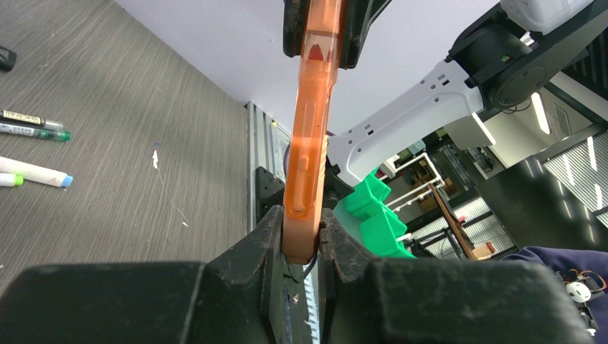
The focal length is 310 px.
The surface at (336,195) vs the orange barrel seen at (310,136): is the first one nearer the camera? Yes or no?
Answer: No.
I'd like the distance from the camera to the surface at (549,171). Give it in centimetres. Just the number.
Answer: 354.9
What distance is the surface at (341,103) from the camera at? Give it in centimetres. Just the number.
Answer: 73.5
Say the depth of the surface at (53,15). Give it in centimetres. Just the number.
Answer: 37.7
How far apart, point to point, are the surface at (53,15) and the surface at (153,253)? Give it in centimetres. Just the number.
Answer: 32.4
